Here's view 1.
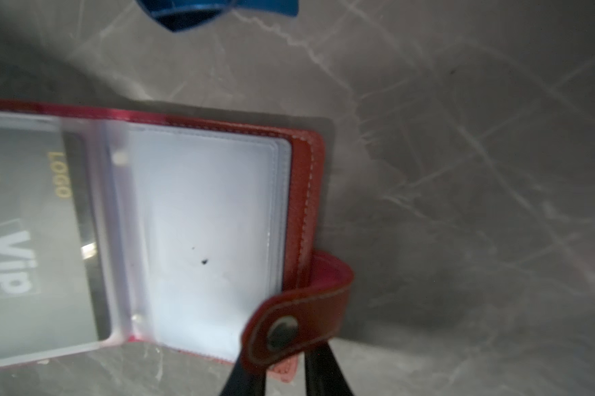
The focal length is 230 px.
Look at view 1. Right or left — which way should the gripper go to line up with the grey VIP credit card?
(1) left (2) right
1
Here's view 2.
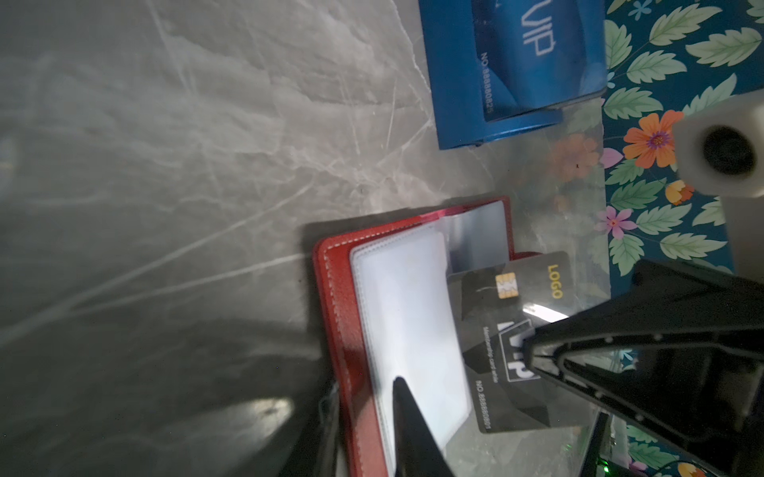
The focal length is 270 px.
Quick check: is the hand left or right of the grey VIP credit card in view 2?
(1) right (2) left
2
